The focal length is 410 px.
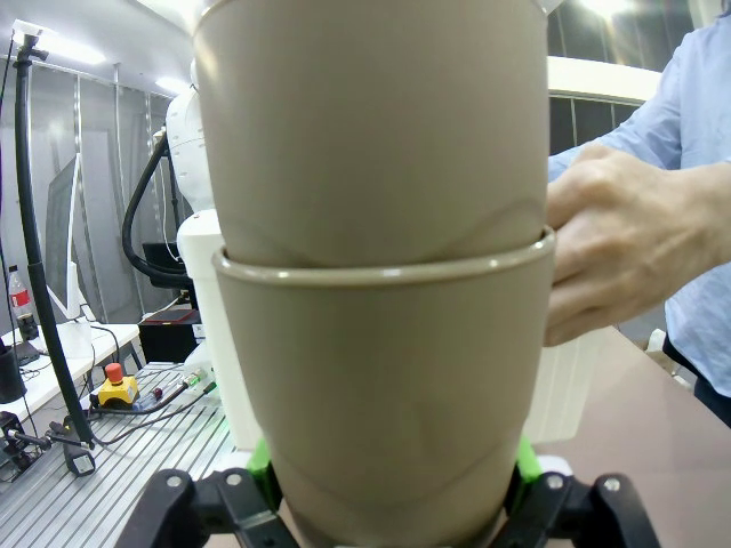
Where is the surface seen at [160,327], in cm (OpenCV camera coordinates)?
(-116.7, 22.1, 213.8)

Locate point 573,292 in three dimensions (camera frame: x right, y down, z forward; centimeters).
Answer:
(9.6, 0.2, 17.2)

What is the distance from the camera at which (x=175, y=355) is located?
217.7 centimetres

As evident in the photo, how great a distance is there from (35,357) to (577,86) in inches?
250.78

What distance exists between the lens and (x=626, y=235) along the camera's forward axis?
16.0cm

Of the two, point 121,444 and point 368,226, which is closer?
point 368,226

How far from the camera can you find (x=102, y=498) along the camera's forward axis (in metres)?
0.512

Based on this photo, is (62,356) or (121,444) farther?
(121,444)

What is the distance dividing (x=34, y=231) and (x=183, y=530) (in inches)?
21.33

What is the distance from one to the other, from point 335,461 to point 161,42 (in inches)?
163.28

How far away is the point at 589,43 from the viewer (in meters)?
4.524

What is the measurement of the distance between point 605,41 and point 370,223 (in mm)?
6652

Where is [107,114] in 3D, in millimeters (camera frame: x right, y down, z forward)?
(-2669, -1803, 3402)

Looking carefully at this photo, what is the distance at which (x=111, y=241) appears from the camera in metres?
3.643

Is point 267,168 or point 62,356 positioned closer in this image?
point 267,168

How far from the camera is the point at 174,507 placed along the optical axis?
0.262ft

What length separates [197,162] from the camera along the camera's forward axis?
71.3cm

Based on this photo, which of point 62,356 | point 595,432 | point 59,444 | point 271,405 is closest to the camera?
point 271,405

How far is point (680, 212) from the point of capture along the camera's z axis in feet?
0.533

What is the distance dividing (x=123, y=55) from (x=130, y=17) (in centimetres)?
74.4

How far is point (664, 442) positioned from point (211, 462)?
0.670 metres

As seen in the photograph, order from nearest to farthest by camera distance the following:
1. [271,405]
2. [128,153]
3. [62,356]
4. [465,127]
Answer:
[465,127]
[271,405]
[62,356]
[128,153]

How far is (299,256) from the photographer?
2.56 inches
